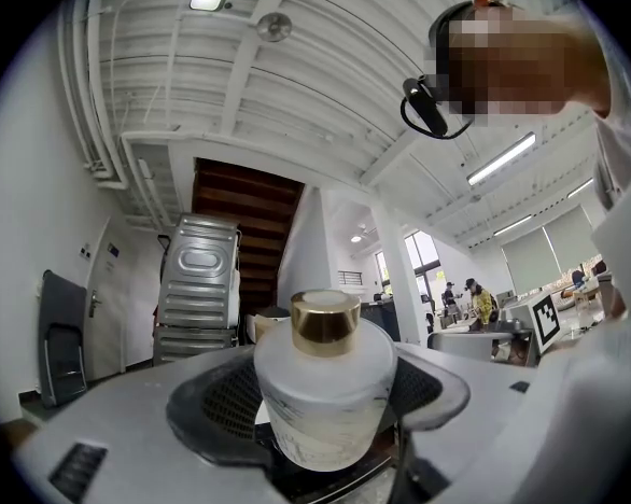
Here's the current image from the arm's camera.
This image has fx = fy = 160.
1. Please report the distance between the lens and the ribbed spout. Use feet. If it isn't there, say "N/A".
N/A
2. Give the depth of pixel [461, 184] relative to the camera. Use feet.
6.7 ft
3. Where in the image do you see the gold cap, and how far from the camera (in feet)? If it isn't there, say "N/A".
[325, 316], 0.2 ft
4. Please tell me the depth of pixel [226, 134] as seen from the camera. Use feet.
4.0 ft
